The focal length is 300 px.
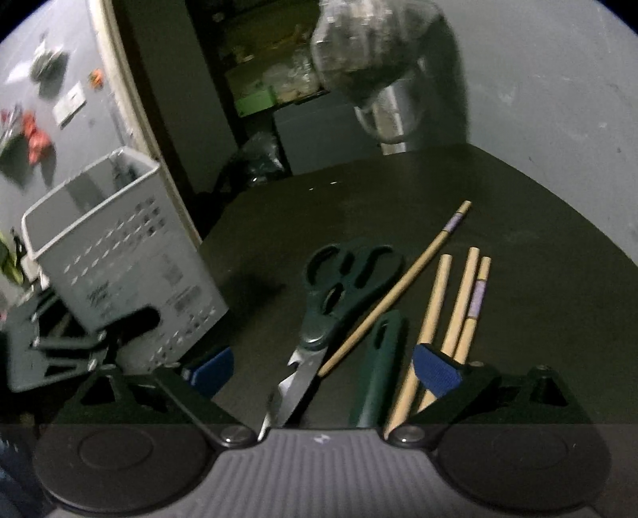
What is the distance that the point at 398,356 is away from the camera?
0.554ft

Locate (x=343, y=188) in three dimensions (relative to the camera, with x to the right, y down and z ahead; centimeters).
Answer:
(3.1, -13.7, 43.4)

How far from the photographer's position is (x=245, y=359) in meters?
0.21

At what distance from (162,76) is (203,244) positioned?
6.085 feet

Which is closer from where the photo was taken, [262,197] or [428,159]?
[428,159]

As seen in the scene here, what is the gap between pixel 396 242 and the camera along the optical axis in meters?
0.28

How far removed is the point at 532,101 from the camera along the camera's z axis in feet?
0.80

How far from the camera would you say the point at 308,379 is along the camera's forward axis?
0.17 meters

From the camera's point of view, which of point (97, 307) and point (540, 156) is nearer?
point (97, 307)

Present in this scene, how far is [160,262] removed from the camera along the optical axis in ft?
0.65

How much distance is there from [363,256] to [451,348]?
4.80 inches

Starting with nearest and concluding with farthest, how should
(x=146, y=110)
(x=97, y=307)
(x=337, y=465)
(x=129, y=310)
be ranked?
1. (x=337, y=465)
2. (x=97, y=307)
3. (x=129, y=310)
4. (x=146, y=110)

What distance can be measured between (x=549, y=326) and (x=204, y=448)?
19.9 centimetres

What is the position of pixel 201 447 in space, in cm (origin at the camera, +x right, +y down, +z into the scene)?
(-2.4, 3.4, 4.8)

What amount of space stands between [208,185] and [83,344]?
184.2 centimetres

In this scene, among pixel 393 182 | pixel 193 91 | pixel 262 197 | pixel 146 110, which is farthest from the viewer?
pixel 193 91

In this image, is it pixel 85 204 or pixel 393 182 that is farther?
pixel 393 182

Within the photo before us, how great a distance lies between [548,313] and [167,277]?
10.95 inches

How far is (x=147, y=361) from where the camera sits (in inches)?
7.85

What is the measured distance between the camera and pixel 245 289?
290mm

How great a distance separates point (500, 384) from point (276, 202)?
44.6 centimetres

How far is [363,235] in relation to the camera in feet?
1.00

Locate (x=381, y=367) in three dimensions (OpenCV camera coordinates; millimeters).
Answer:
(32, 50, 157)
